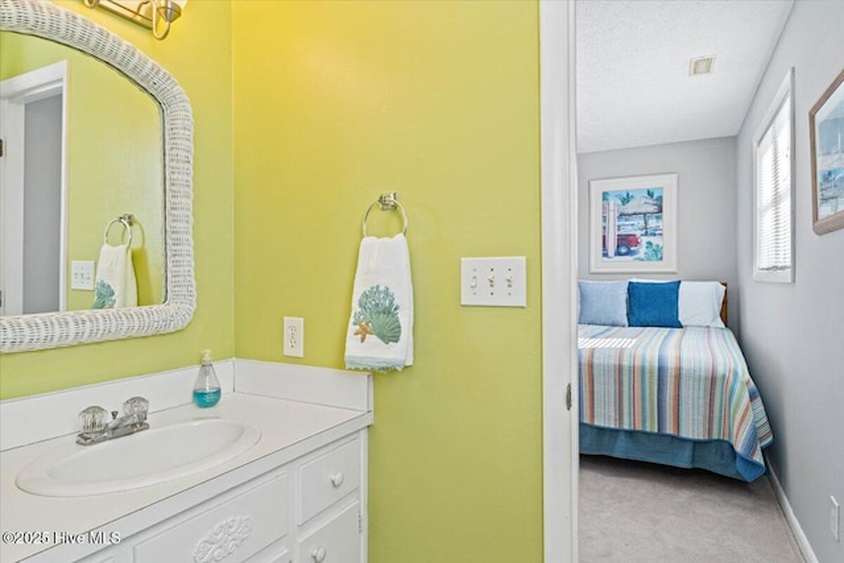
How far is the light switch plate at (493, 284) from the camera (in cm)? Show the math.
Edge pixels: (460, 282), (526, 282)
Real size ≈ 16.1 cm
Size in the image = 526 - 460 = 66 px
Focal length ≈ 500 px
Depth = focal length · real size / size in the image = 500 · 16.1 / 66 = 122.0 cm
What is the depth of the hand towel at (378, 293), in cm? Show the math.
Edge pixels: (379, 237), (378, 369)
Real size ≈ 33.8 cm
Size in the image = √((379 - 378)² + (369 - 237)²) = 132 px
Depth = focal length · real size / size in the image = 500 · 33.8 / 132 = 128.0 cm
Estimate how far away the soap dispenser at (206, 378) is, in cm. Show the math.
Edge pixels: (206, 349), (206, 408)
Real size ≈ 16.5 cm
Size in the image = 408 - 349 = 59 px
Depth = focal length · real size / size in the image = 500 · 16.5 / 59 = 139.8 cm
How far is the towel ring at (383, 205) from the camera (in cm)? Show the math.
Edge pixels: (361, 221), (408, 221)
Real size ≈ 12.4 cm
Size in the image = 408 - 361 = 47 px
Depth = focal length · real size / size in the image = 500 · 12.4 / 47 = 131.9 cm
